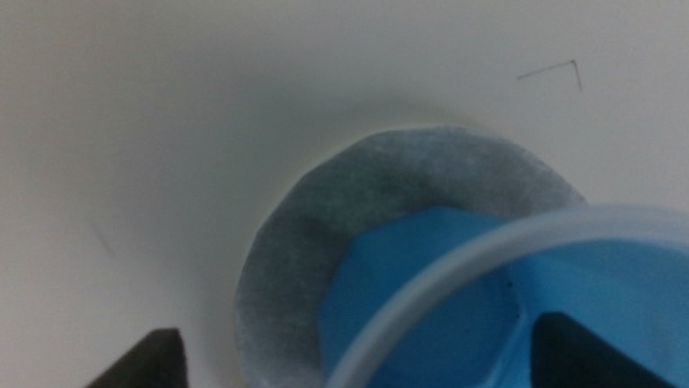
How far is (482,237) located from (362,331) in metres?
0.034

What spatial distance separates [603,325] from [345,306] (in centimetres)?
6.4

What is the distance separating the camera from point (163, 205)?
0.143 m

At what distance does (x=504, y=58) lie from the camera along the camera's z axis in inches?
6.01

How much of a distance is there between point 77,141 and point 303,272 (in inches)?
2.15

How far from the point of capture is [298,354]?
0.148 meters

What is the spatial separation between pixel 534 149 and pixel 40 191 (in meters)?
0.108

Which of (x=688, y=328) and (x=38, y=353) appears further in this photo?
(x=688, y=328)

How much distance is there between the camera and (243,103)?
0.471 ft

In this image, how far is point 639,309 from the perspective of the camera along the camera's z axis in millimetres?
163

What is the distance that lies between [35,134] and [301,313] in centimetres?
6.7

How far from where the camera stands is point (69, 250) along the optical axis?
140 millimetres

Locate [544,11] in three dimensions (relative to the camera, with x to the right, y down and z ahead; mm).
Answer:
(46, -42, 154)

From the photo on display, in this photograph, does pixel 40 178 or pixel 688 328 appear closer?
pixel 40 178

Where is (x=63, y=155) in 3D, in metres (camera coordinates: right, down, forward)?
(-0.058, -0.008, 0.138)

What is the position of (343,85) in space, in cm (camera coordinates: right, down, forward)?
(0.0, -2.4, 14.6)

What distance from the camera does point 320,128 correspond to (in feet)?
0.479

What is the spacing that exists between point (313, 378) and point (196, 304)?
31mm

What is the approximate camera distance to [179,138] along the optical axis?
0.142 meters

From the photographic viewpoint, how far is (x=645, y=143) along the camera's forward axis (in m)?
0.161
